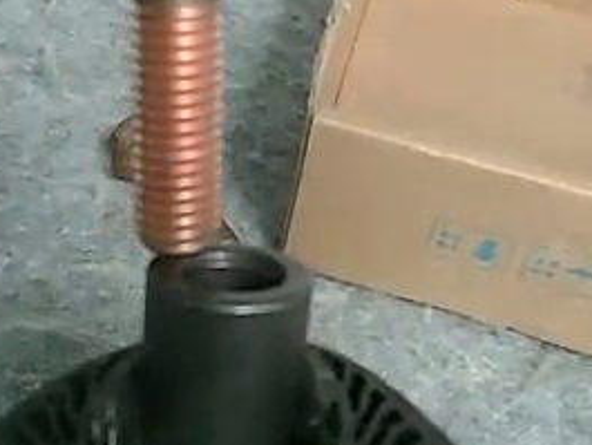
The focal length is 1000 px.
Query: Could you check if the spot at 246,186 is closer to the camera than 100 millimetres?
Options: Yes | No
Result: No
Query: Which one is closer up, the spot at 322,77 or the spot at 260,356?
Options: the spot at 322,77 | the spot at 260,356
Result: the spot at 260,356
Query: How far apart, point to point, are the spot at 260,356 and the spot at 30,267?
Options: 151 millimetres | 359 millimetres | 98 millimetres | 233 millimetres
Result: 151 millimetres
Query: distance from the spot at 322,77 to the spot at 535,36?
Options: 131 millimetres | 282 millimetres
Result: 131 millimetres
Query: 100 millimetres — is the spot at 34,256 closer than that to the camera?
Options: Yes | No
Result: No
